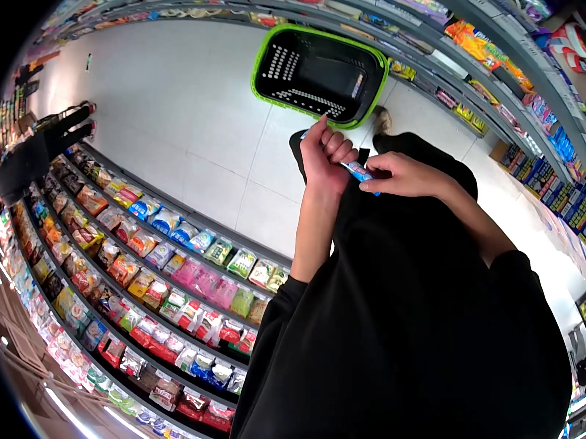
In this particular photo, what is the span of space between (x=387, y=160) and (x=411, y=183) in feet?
0.18

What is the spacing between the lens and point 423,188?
280 millimetres

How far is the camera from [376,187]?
1.090 feet

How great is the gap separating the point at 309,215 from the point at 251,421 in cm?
30.1

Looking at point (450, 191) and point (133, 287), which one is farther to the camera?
point (133, 287)

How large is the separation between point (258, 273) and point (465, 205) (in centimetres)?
163.2

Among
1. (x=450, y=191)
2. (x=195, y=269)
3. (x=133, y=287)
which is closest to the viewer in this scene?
(x=450, y=191)

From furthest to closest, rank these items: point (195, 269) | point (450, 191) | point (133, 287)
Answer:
point (195, 269) > point (133, 287) > point (450, 191)

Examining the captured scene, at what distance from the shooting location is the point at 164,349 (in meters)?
1.07

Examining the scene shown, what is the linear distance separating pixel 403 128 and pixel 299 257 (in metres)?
1.12

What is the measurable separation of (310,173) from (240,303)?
1.43 m

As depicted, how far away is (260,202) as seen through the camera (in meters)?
1.65

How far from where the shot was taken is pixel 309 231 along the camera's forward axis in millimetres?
359

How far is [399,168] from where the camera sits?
304mm

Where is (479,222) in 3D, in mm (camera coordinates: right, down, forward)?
(276, 1, 252)

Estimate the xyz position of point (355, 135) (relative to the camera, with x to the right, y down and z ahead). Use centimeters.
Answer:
(35.4, -49.5, 121.8)

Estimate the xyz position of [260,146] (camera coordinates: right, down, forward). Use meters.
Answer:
(-0.222, -0.488, 1.444)

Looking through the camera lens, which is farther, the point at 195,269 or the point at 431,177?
the point at 195,269

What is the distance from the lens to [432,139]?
1.08m

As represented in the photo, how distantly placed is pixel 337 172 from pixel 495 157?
1399mm

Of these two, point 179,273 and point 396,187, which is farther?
point 179,273

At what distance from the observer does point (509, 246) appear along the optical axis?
9.30 inches

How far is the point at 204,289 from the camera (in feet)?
4.94
